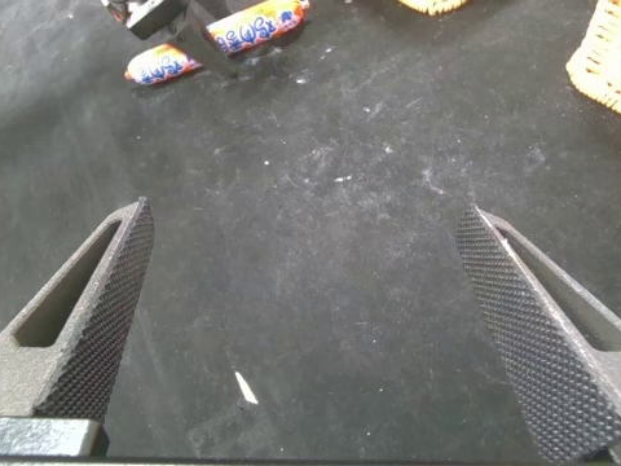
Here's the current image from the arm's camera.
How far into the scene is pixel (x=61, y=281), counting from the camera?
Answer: 0.095 meters.
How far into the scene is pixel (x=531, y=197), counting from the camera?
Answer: 0.251 meters.
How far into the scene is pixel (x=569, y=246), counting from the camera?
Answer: 0.234 meters.
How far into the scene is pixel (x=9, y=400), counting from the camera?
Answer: 0.069 meters.
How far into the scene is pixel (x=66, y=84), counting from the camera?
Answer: 0.431 meters.
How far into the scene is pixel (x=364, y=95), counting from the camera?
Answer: 0.315 meters.
